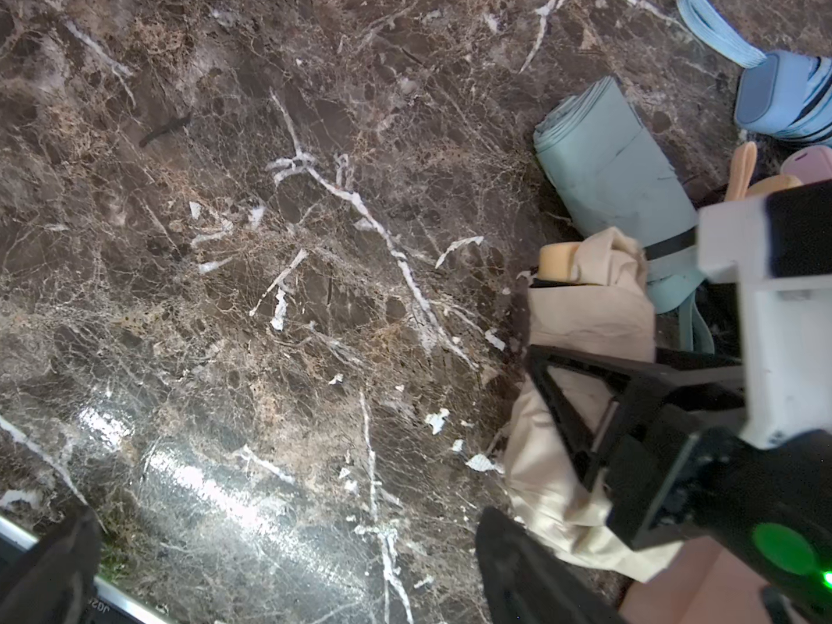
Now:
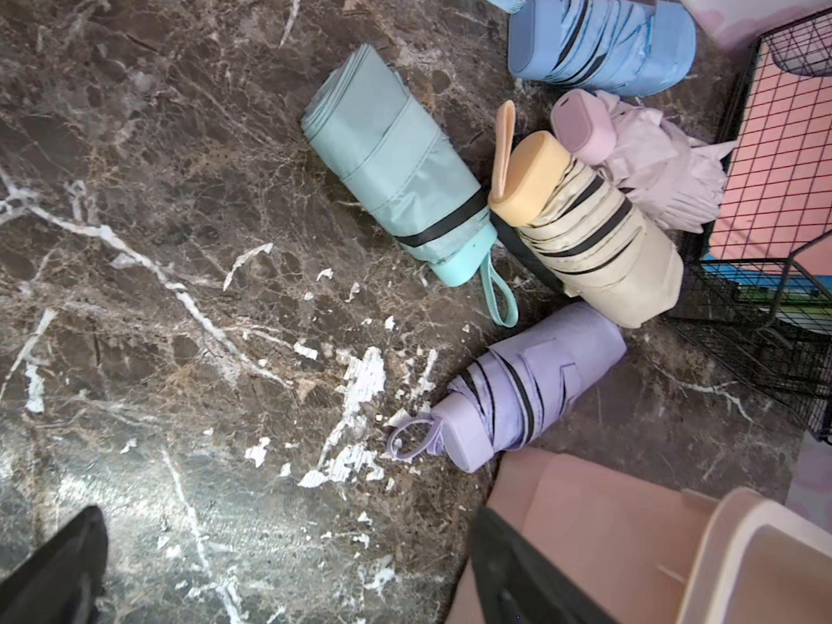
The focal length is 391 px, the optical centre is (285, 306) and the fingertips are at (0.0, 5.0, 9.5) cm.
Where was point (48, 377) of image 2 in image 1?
[291, 303]
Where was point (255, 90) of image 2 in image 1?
[493, 105]
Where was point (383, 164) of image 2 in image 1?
[609, 183]
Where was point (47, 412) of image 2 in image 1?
[284, 331]
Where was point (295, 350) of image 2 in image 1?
[486, 337]
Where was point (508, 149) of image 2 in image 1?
[743, 190]
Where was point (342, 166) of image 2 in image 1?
[567, 180]
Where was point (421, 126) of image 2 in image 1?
[650, 155]
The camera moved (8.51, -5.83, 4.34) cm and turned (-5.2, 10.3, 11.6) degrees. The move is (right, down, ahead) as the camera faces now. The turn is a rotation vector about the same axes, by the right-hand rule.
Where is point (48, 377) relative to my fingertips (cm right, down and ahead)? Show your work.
In image 1: (291, 303)
Lens distortion: small
With the camera's turn undone = (291, 303) rotated by (5.2, -10.3, -11.6) degrees = (216, 273)
Disparity in x = 216 - 48 = 168 px
Pixels from centre = 216 - 285 = -69 px
Depth = (focal length * move right - pixels from centre * move ahead) / disparity = (391 * 8.51 - (-69) * 4.34) / 168 = (3327.41 - (-299.46)) / 168 = 3626.87 / 168 = 21.6 cm
Right of the camera ~ -13.1 cm
Down from the camera ~ 3.7 cm
From the fingertips = (right, down, depth) - fingertips = (-13.1, 3.7, 21.6) - (0.0, 5.0, 9.5) = (-13.1, -1.3, 12.1) cm
Is that point where the fingertips would close? no
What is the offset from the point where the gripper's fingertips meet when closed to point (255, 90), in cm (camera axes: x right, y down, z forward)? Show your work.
In image 1: (493, 105)
Lens distortion: small
With the camera's turn undone = (493, 105) rotated by (5.2, -10.3, -11.6) degrees = (373, 42)
Disparity in x = 373 - 255 = 118 px
Pixels from centre = 373 - 285 = 88 px
Depth = (focal length * move right - pixels from centre * move ahead) / disparity = (391 * 8.51 - 88 * 4.34) / 118 = (3327.41 - 381.92) / 118 = 2945.49 / 118 = 25.0 cm
Right of the camera ~ -1.9 cm
Down from the camera ~ -13.0 cm
From the fingertips = (right, down, depth) - fingertips = (-1.9, -13.0, 25.0) - (0.0, 5.0, 9.5) = (-1.9, -18.0, 15.5) cm
Is that point where the fingertips would close? no
